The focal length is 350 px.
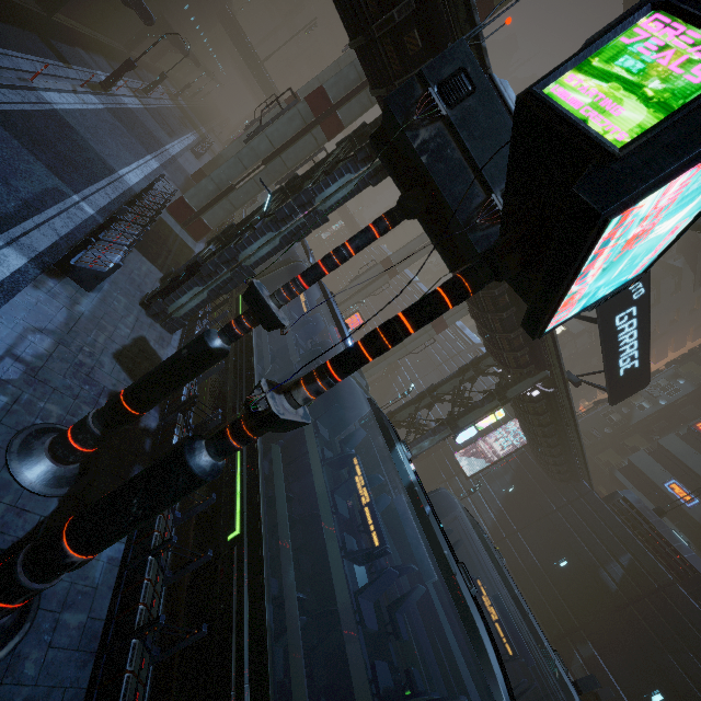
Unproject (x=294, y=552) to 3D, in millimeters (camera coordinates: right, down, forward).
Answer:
(-1406, 5036, 8734)

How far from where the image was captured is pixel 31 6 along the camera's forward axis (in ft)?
61.6

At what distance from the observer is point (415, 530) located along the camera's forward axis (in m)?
7.84

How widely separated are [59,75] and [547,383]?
2974 centimetres

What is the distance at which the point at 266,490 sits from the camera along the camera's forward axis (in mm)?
8609

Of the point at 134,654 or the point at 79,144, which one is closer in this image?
the point at 134,654

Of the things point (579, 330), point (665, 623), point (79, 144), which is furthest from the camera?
point (579, 330)

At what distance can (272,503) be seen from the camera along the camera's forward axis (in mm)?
8250

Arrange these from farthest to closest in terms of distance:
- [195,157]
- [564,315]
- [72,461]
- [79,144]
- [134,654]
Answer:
[195,157] > [79,144] > [72,461] > [134,654] > [564,315]

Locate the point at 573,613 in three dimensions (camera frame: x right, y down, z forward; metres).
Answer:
(13.81, 16.32, 21.72)

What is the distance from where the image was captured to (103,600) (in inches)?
229

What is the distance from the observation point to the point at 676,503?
2953 centimetres

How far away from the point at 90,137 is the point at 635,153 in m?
20.8

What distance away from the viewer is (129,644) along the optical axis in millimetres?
5152

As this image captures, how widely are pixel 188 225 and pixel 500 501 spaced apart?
29411 millimetres

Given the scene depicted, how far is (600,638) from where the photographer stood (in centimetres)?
2036

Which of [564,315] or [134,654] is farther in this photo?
[134,654]

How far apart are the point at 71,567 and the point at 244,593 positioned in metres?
3.17

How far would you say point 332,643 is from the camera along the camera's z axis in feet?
22.7

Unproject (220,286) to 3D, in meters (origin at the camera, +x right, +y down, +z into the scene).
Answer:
(-4.31, -2.13, 11.63)

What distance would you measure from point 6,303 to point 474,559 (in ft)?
98.2

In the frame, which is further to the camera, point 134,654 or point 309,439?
point 309,439

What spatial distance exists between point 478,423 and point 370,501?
586 inches
